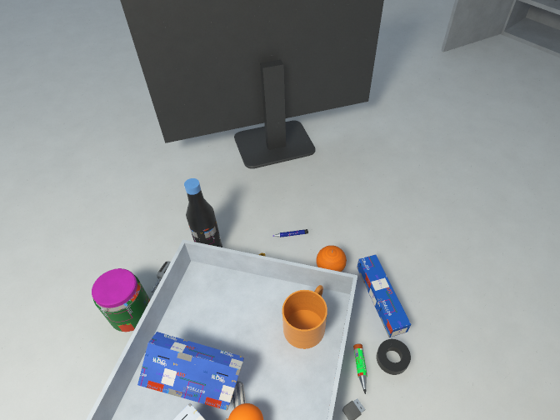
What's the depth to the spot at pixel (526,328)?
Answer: 85.6 cm
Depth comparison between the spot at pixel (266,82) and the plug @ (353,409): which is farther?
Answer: the spot at pixel (266,82)
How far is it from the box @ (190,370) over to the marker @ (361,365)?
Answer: 32.5 cm
